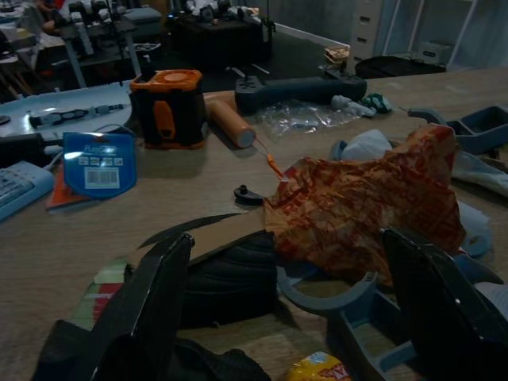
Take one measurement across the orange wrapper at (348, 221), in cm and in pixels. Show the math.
Physical size ≈ 12.8 cm
Opposite edges: (275, 241), (453, 193)
Size in the image = sqrt((453 - 275)^2 + (241 - 193)^2) = 184 px
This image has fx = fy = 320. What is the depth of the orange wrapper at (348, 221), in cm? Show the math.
Distance from the camera = focal length * physical size / size in the image = 320 * 12.8 / 184 = 22.3 cm
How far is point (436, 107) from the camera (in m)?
0.504
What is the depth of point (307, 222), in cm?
24.2
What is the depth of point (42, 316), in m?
0.237
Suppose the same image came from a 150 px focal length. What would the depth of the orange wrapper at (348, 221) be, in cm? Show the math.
Distance from the camera = focal length * physical size / size in the image = 150 * 12.8 / 184 = 10.4 cm
